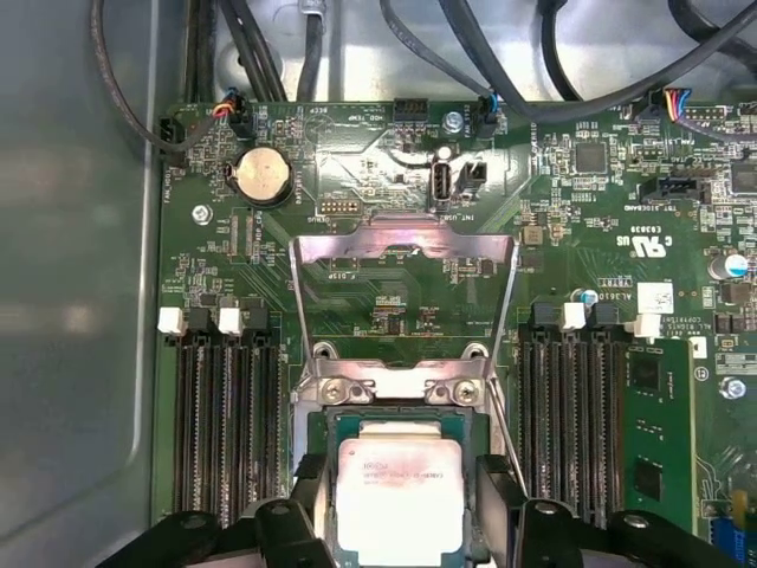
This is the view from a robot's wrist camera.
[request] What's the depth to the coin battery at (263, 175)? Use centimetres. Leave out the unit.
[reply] 17.2
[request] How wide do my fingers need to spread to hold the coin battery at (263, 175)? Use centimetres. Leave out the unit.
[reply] 2.2
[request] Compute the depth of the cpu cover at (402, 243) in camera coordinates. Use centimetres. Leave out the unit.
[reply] 17.1
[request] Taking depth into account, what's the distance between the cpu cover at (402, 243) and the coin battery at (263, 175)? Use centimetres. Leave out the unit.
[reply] 5.7
